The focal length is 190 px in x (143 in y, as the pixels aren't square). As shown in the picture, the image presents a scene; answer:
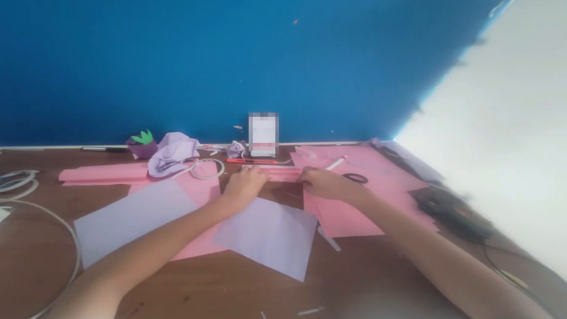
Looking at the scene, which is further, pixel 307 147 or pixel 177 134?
pixel 307 147

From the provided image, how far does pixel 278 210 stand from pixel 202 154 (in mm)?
314

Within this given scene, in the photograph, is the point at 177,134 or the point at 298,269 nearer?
the point at 298,269

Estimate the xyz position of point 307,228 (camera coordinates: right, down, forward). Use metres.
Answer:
(0.043, 0.176, 0.404)

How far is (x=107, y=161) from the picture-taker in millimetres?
494

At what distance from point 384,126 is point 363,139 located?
0.245ft

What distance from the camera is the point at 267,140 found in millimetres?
524

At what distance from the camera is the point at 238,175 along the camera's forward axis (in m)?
0.408

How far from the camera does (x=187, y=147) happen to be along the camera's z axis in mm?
484

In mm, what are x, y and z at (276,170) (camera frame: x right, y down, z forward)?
(-20, 38, 510)

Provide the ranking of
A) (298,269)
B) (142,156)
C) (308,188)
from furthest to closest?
(142,156) > (308,188) > (298,269)

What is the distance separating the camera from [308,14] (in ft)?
1.500

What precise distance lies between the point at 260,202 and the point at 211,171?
0.177 metres

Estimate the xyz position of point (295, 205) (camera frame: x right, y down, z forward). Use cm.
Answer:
(2.3, 13.2, 44.5)

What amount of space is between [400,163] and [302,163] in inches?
10.45

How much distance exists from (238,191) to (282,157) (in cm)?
23.0

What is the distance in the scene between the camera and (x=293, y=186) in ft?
1.614

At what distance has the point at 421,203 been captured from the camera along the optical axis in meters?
0.482

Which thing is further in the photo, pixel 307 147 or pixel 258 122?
pixel 307 147

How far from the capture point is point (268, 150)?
52.9 cm

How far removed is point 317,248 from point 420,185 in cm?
33.5

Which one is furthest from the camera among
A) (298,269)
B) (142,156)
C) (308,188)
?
(142,156)

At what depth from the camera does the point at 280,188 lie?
0.481 meters
